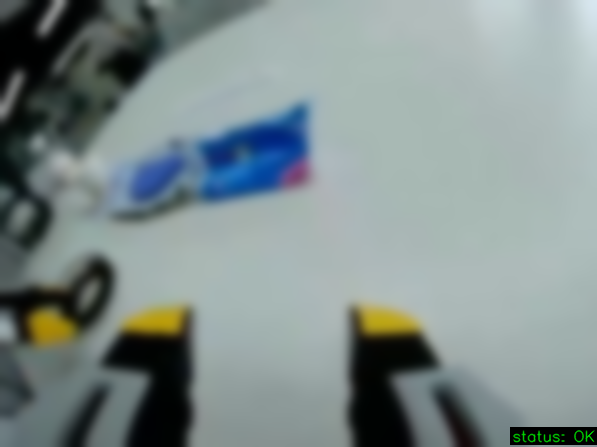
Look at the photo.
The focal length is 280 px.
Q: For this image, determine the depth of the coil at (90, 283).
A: 11.8 inches.
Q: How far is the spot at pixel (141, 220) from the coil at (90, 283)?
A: 4.9 inches.
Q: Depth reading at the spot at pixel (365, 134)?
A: 9.4 inches.
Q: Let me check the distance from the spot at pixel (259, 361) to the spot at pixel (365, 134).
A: 8.0 inches.
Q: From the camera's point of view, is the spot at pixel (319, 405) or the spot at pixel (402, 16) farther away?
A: The spot at pixel (402, 16).
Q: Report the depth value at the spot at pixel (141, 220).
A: 12.6 inches.
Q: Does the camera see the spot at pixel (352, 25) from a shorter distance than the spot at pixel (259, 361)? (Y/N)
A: N.
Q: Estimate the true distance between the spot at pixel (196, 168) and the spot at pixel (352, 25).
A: 13.4 inches.
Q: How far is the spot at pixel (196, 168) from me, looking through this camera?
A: 12.2 inches.
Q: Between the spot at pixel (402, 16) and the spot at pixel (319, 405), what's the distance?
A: 19.1 inches.
